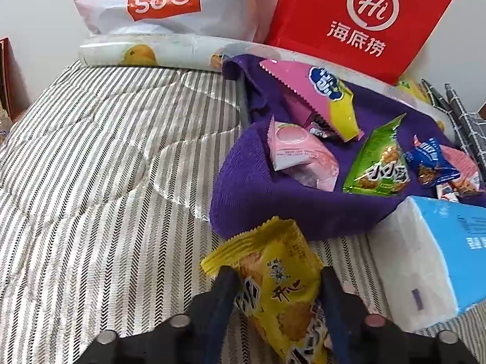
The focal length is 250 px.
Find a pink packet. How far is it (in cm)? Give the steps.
Pixel: (301, 158)
Edges: (267, 138), (338, 174)
Apparent span = sqrt((338 - 267)^2 + (174 - 138)^2) = 80 px
Actual span: about 6.1 cm
Distance from the camera = focal length * actual span / apparent span = 250 * 6.1 / 80 = 19.1 cm
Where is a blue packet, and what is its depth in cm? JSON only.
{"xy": [431, 162], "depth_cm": 25.6}
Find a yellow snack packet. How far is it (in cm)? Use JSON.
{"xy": [268, 248], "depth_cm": 11.6}
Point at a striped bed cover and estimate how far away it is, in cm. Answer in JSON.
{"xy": [95, 191], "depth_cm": 14.3}
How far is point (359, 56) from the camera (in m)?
0.329
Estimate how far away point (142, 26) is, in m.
0.214
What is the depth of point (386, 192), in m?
0.210
